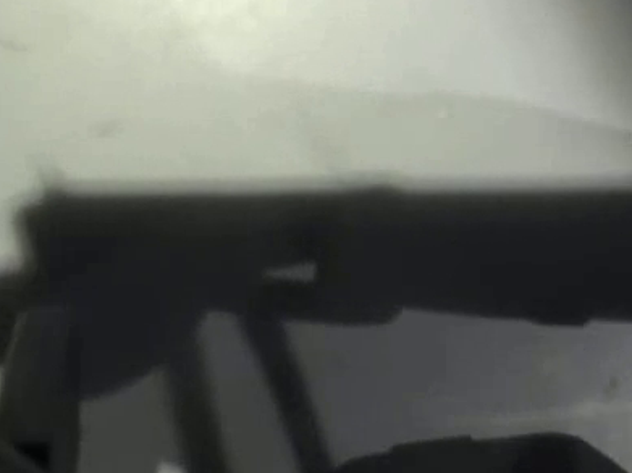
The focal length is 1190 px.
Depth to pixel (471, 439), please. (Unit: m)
about 0.203 metres

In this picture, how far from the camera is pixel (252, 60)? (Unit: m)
about 0.194 metres

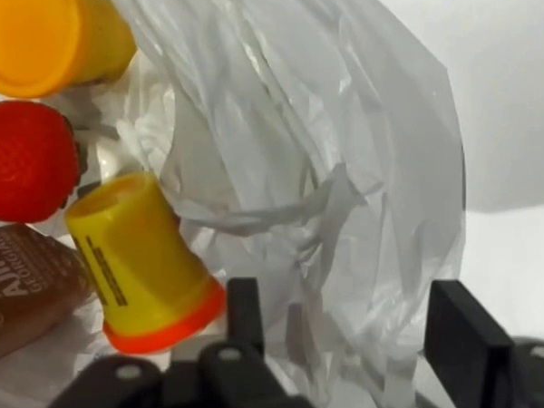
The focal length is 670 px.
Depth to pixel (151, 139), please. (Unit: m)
about 0.277 metres

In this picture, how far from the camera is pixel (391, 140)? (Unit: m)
about 0.220 metres

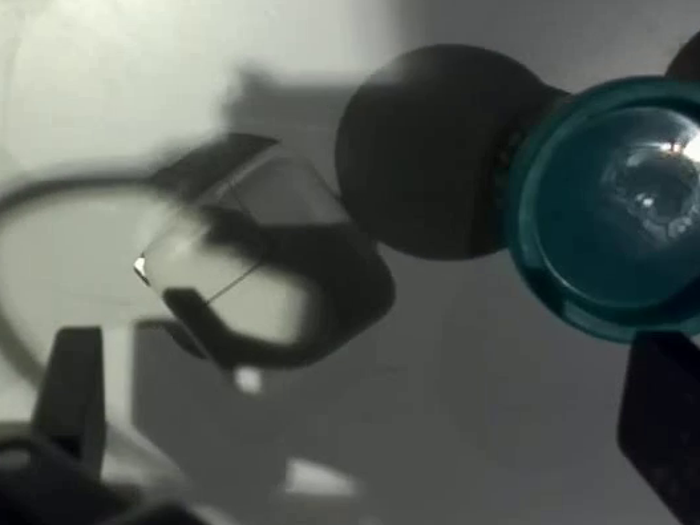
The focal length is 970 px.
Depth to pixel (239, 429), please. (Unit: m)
about 0.254 metres

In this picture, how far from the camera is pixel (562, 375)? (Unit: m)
about 0.259 metres

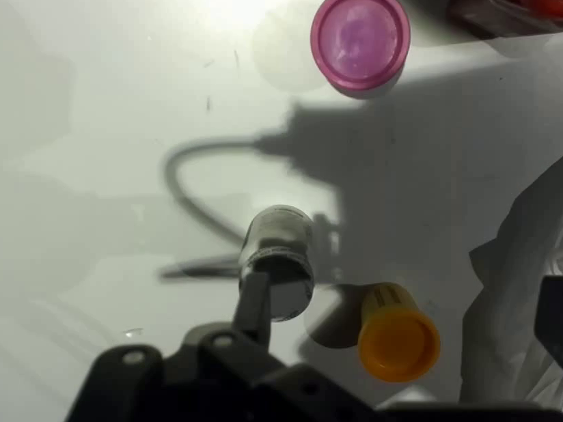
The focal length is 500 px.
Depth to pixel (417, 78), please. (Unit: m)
about 0.310 metres

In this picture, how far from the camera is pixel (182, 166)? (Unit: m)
about 0.335 metres

